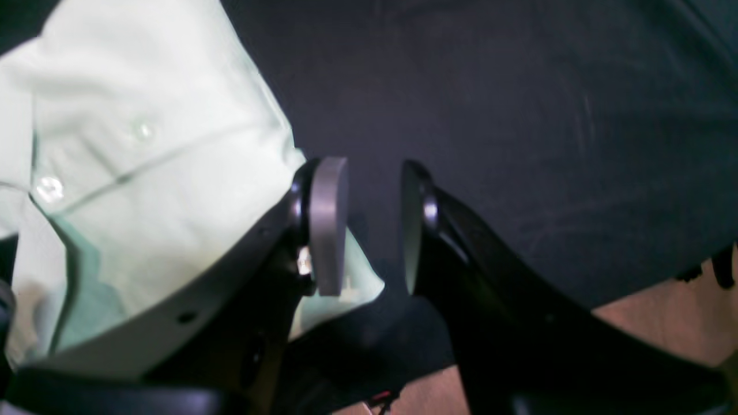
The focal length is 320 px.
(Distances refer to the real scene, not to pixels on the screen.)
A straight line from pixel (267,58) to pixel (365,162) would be 0.086m long.
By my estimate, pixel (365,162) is 0.198m from the camera.
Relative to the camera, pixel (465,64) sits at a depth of 0.197m.
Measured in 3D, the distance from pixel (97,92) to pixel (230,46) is 0.082m.
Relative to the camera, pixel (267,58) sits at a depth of 0.191m.
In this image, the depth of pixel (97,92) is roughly 0.183m.
